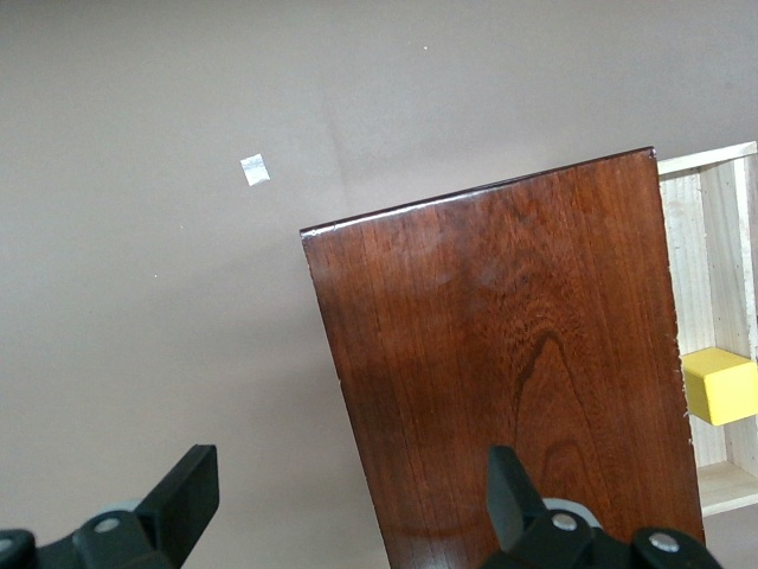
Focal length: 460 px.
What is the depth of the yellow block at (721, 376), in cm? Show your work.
Real size ≈ 6.6 cm
Edges: (718, 349), (726, 422)
Size in pixels = √((726 - 718)² + (422 - 349)²) = 73 px
Depth = focal length × real size / size in pixels = 460 × 6.6 / 73 = 41.6 cm
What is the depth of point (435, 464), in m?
0.352
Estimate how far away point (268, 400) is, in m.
0.553
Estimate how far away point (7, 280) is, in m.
0.515
